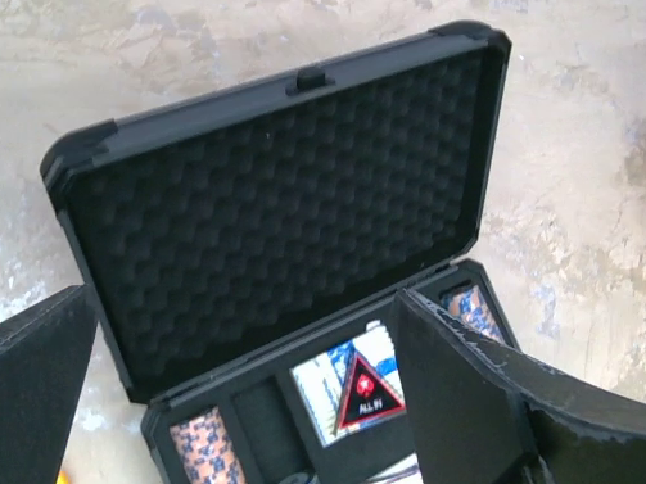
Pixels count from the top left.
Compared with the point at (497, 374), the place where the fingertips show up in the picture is higher.
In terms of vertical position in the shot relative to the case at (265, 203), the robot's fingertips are further down.
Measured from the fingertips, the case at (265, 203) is 0.249 m away.
